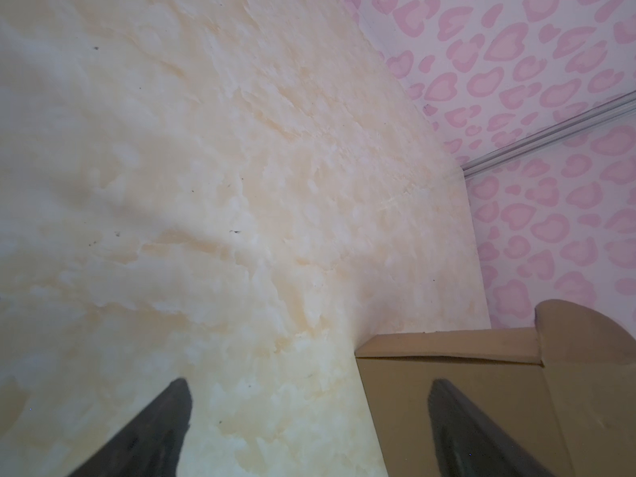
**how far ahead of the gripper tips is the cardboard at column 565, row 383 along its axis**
4.7 cm

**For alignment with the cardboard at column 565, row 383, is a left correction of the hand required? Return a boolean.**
False

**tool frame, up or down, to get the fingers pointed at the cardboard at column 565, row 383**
Down

